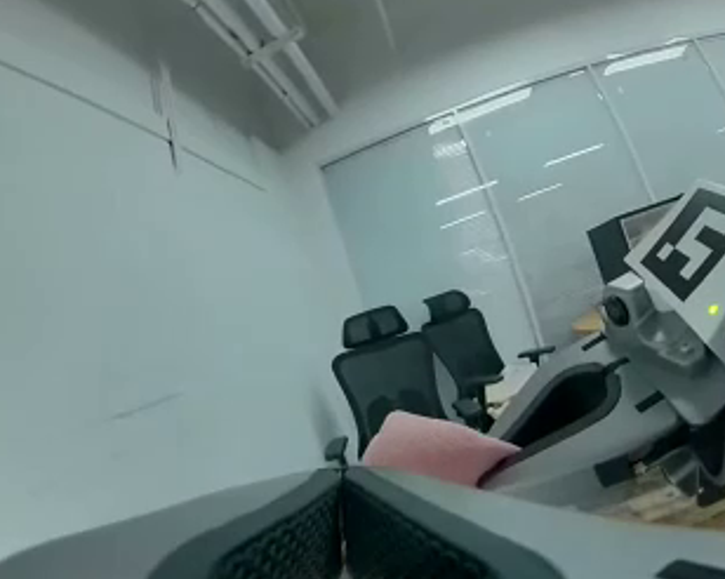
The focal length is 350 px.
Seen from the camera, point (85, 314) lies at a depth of 82 centimetres.
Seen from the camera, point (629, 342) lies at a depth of 17 centimetres.
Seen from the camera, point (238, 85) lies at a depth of 239 centimetres.
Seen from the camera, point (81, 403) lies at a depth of 72 centimetres.
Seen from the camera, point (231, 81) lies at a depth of 229 centimetres.
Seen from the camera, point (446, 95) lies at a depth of 247 centimetres.
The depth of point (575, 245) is 229 centimetres.
